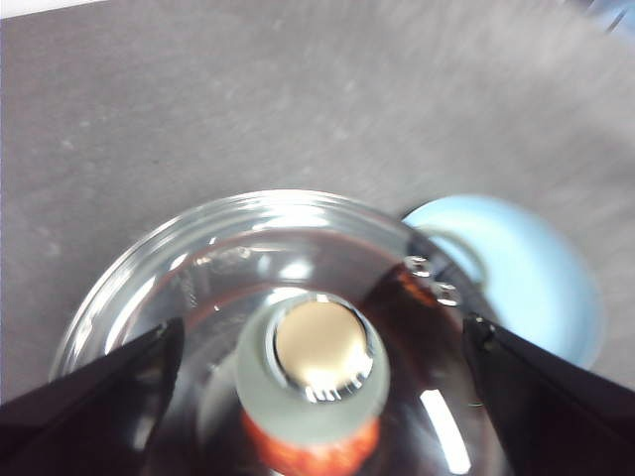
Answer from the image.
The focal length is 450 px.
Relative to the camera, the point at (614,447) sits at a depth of 7.5 centimeters.
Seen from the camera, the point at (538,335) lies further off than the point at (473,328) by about 30.6 centimeters.
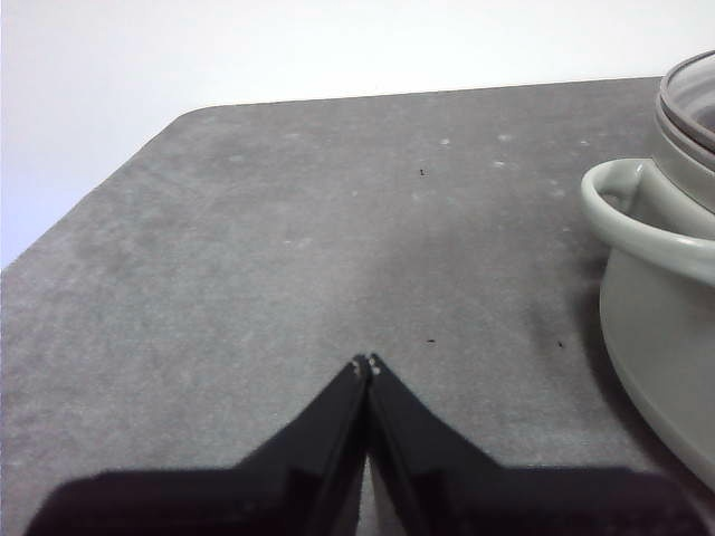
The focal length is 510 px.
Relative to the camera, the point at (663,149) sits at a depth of 19.6 centimeters.
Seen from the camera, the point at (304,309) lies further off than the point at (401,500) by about 25.9 centimeters.
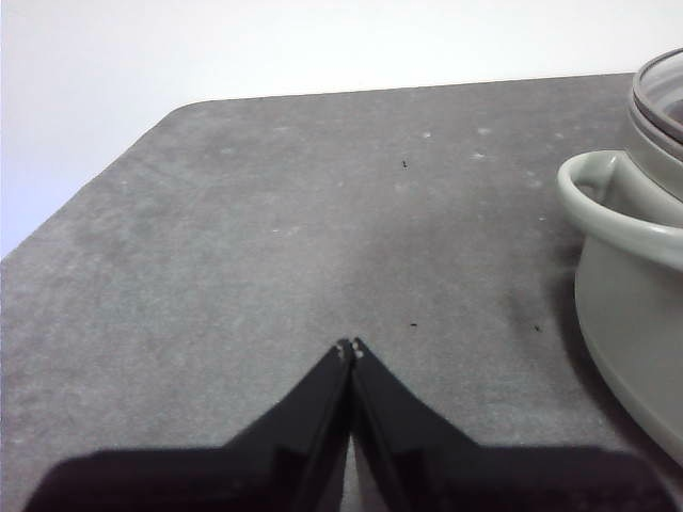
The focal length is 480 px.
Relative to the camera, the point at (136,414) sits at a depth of 26.4 centimeters.
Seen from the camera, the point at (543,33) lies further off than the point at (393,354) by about 41.2 centimeters.
